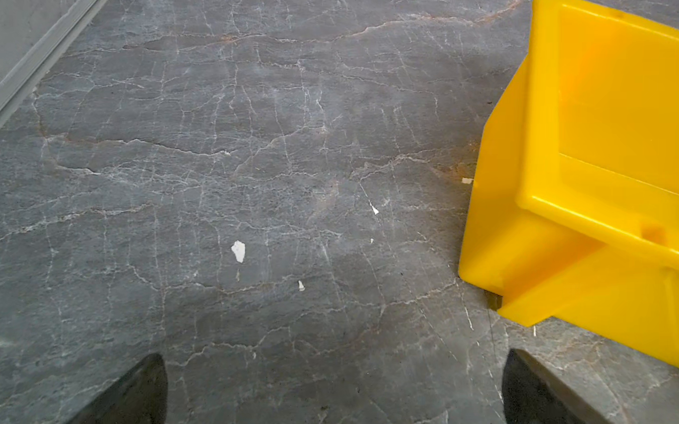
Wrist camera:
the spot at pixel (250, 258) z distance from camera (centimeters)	17
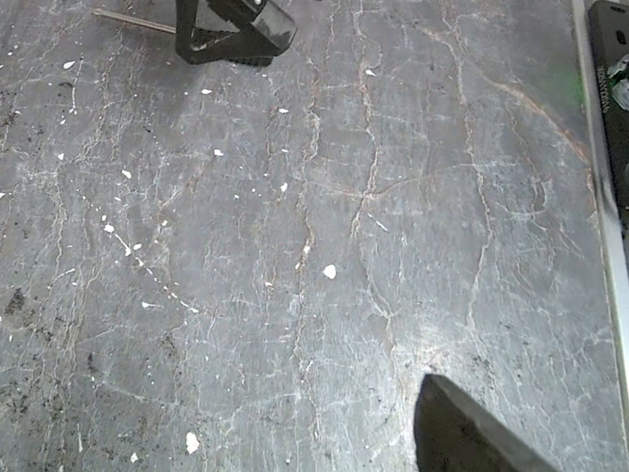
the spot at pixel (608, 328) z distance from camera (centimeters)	33
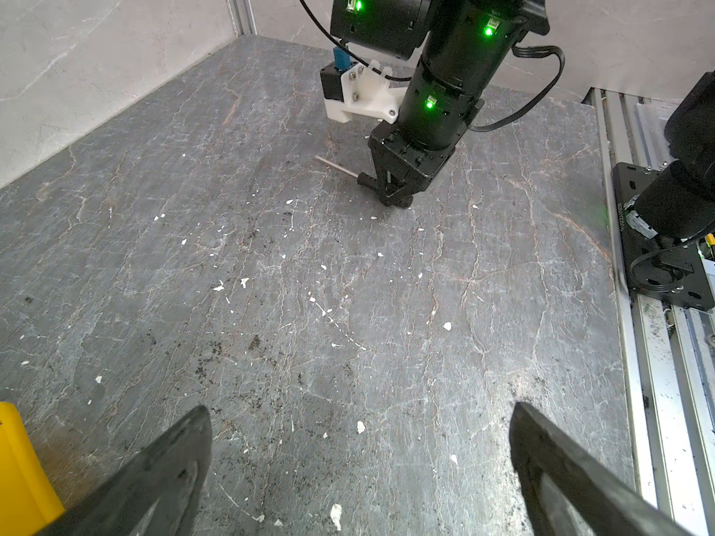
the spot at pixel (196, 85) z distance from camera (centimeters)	56
